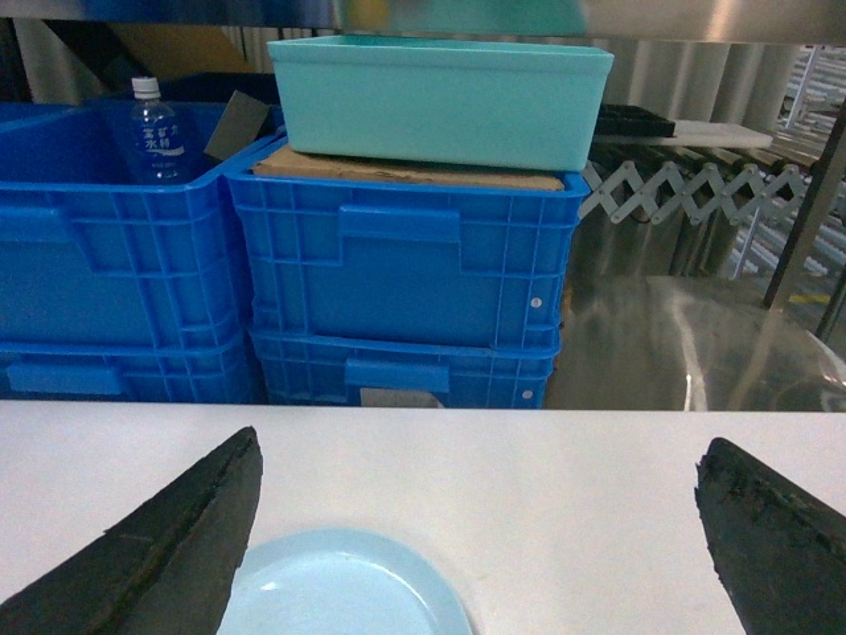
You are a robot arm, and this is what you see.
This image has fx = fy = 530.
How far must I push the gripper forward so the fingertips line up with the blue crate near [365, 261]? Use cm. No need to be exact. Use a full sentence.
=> In the pointing direction, the distance still to close between the jaws and the blue crate near [365, 261] is 37 centimeters.
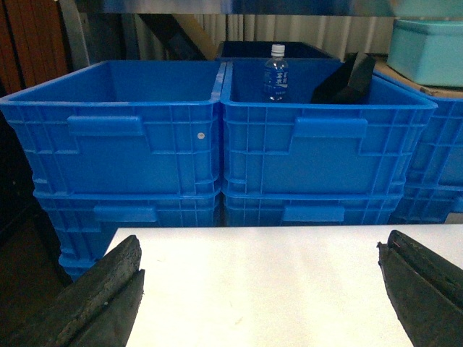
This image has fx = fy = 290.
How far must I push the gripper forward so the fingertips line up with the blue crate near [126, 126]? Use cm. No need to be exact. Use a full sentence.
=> In the pointing direction, the distance still to close between the jaws and the blue crate near [126, 126] is 31 centimeters.
